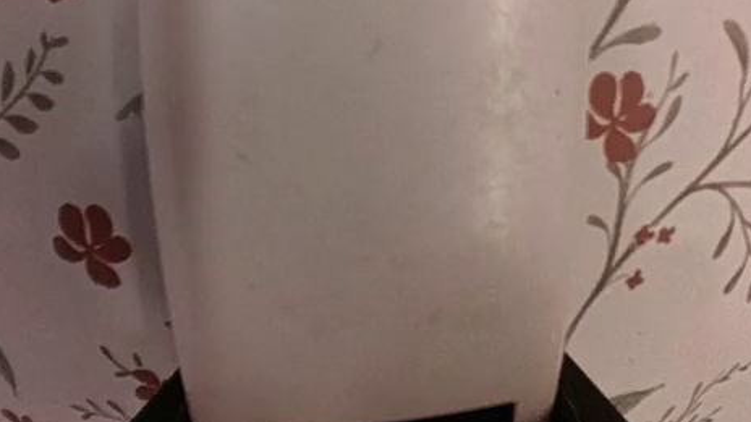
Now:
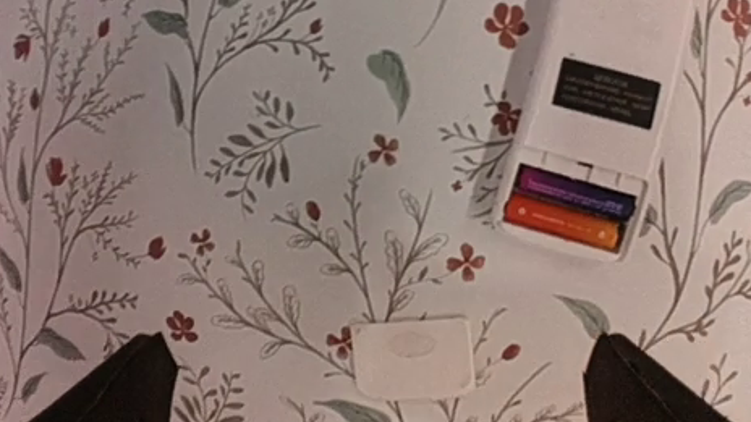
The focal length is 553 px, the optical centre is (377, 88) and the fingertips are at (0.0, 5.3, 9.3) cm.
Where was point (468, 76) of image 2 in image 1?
[70, 335]
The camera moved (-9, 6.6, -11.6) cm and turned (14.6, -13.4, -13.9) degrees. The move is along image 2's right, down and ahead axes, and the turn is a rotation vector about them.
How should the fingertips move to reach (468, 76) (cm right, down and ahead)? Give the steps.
Same point in image 1: (70, 335)
Lens distortion: too large to triangulate
Depth ≈ 21.0 cm
Right of the camera = (x - centre x) · depth / focal length = (468 - 377) · 21.0 / 553 = 3.5 cm
Down from the camera = (y - centre y) · depth / focal length = (76 - 88) · 21.0 / 553 = -0.5 cm
From the fingertips = (right, down, depth) - fingertips = (3.5, -0.5, 21.0) - (0.0, 5.3, 9.3) = (3.5, -5.8, 11.7) cm
If I closed now, would that point be between the fingertips? no
